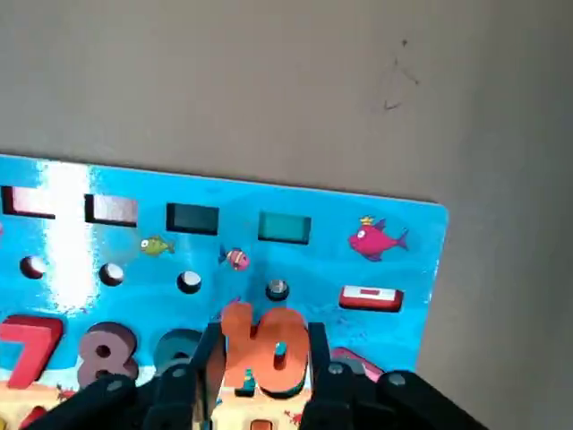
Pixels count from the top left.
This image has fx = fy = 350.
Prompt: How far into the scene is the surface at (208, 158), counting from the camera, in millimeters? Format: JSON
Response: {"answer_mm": 167}

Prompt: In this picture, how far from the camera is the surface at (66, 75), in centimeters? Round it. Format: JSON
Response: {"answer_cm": 16}

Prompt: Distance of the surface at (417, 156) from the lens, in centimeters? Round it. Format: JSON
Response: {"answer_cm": 17}

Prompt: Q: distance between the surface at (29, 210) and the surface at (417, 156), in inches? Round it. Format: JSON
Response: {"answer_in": 8}

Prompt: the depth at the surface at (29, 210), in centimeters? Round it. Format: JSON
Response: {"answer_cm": 17}

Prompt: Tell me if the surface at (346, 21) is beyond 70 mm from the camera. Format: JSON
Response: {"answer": true}

